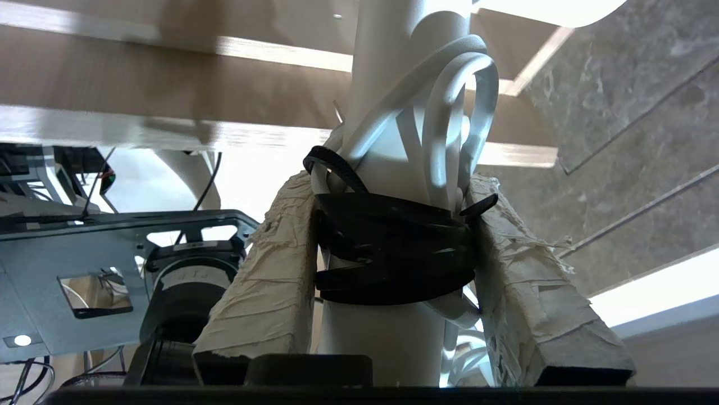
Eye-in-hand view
what is distance of point (x=644, y=221) to the camera
[cm] A rough figure will do.

About 36 centimetres.

what is distance of point (x=532, y=210) to the camera
[cm] A rough figure will do.

About 50 centimetres.

what is distance of point (x=79, y=225) to the camera
[cm] A rough figure will do.

About 34 centimetres.

what is distance of point (x=633, y=178) to the camera
[cm] A rough figure will do.

About 37 centimetres.

what is distance of point (x=523, y=192) to the camera
[cm] A rough figure will do.

About 52 centimetres.

